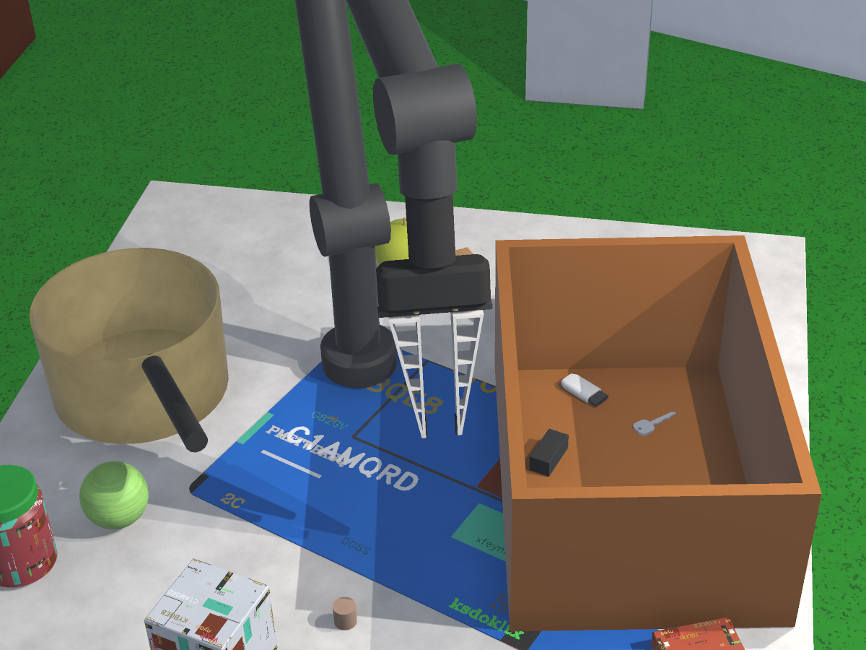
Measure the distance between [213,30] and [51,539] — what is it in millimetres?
2827

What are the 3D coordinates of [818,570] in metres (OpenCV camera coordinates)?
(0.643, 0.409, 2.433)

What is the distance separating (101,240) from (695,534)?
2233 millimetres

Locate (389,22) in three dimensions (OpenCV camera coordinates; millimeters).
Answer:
(-36, -252, 1215)

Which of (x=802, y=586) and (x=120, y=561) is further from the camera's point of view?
(x=120, y=561)

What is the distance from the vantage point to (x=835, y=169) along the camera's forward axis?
340.0 cm

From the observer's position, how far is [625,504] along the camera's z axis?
1.233m

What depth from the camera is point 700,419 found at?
5.084 ft

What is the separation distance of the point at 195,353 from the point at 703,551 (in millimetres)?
567

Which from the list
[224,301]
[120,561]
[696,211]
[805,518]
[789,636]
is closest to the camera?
[805,518]

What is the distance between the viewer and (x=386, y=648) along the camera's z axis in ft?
4.342

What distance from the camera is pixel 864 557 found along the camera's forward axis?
2.452 meters

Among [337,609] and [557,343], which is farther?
[557,343]

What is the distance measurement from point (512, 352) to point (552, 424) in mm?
192

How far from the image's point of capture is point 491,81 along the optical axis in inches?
148.09

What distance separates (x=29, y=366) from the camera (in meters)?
2.896

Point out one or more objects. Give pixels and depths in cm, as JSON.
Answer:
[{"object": "cylinder", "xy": [344, 613], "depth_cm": 132.8}, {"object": "key", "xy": [648, 425], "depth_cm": 153.9}]

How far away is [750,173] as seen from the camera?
3.394 m
